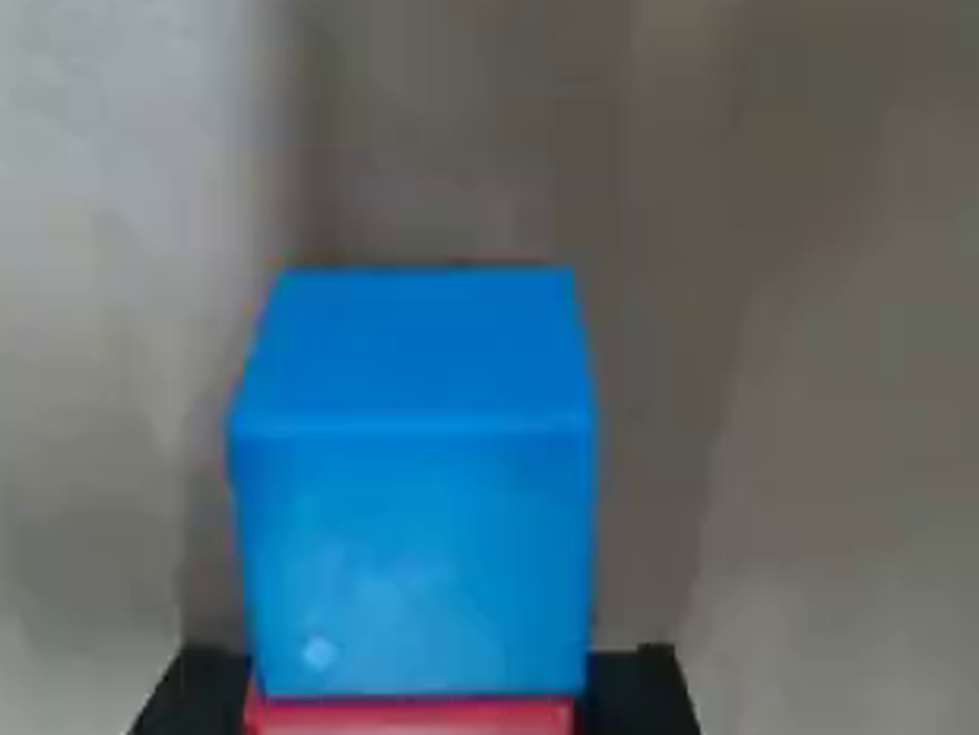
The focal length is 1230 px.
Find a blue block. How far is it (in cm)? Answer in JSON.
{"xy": [416, 403], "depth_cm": 11.4}
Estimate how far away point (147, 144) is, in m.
0.145
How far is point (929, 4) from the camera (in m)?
0.147
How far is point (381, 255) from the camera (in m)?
0.152
